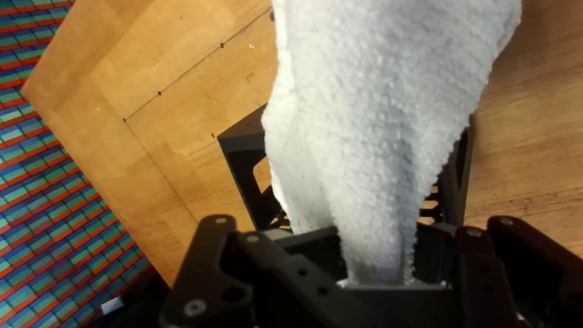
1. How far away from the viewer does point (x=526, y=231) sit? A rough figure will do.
roughly 113 mm
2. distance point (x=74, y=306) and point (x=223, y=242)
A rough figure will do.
roughly 891 mm
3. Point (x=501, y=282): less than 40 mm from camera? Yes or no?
no
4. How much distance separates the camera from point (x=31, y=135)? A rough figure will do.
roughly 784 mm
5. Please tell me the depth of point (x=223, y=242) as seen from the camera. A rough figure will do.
roughly 111 mm
